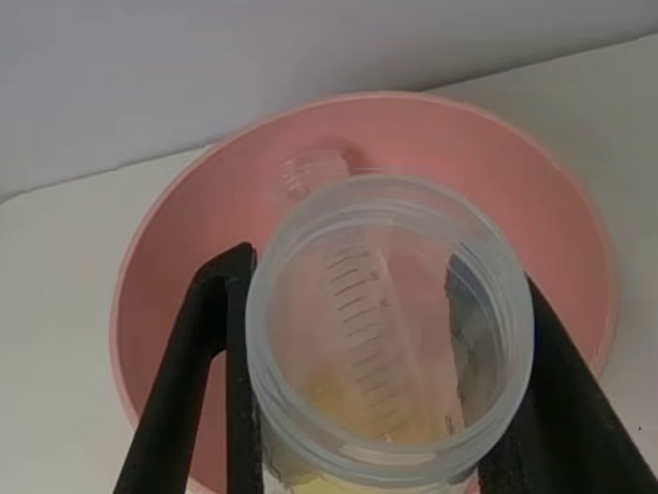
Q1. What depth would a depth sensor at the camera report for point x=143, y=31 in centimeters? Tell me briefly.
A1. Roughly 34.3 cm.

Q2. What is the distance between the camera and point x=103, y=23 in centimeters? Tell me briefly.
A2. Its depth is about 33.7 cm.

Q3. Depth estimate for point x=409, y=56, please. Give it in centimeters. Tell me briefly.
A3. That's 37.8 cm.

